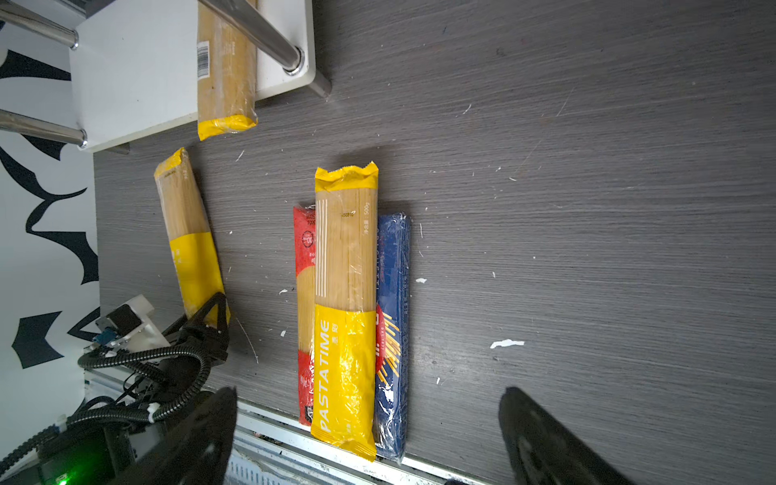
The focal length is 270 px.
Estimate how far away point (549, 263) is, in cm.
28.6
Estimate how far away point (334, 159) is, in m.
0.38
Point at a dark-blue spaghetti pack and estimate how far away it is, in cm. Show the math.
Position in the image: (389, 425)
Edge pixels: (376, 336), (407, 337)
Size in pixels = sqrt((407 - 376)**2 + (337 - 336)**2) = 31 px
Actual size ~ 3.7 cm
Distance from the camera = focal length * actual size / size in pixels = 270 * 3.7 / 31 = 32.2 cm
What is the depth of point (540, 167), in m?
0.29
